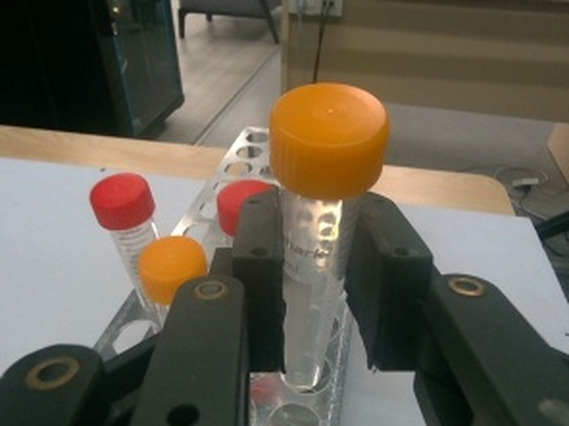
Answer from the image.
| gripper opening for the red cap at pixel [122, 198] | 0.02 metres |
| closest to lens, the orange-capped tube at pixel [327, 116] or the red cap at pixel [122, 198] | the orange-capped tube |
